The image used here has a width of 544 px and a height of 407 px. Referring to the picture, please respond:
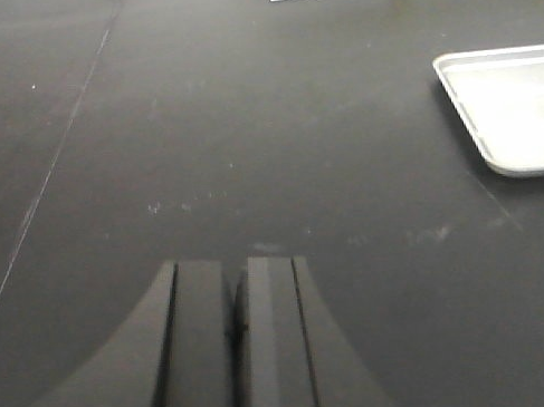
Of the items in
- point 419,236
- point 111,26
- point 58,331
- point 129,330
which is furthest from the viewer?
point 111,26

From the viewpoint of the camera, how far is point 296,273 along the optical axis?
107 millimetres

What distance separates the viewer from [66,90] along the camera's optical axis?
0.484 m

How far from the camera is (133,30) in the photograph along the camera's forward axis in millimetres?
577

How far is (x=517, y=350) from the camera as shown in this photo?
255mm

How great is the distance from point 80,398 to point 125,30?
56.7cm

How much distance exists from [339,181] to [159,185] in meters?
0.119

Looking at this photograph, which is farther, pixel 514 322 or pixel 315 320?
pixel 514 322

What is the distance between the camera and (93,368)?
80mm

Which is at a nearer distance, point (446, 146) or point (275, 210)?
point (275, 210)

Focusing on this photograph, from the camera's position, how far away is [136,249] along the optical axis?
323 millimetres

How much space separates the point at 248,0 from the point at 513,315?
0.457m

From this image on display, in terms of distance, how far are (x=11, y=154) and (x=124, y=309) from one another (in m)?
0.198

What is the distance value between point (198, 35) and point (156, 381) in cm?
51.2

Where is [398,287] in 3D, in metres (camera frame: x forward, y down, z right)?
(0.285, 0.041, 0.063)

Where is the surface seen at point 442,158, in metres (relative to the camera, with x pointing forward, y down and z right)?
(0.356, -0.029, 0.108)

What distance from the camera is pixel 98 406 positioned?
2.79 inches

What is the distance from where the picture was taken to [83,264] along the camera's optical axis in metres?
0.318

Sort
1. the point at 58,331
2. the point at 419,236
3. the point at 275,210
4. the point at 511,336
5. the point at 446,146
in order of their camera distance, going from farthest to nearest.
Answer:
1. the point at 446,146
2. the point at 275,210
3. the point at 419,236
4. the point at 58,331
5. the point at 511,336

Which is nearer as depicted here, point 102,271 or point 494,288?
point 494,288

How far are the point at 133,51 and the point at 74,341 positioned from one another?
0.339m

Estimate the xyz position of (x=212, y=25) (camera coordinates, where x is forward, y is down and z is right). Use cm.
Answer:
(56.1, -18.8, -6.2)

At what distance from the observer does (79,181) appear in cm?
37.8
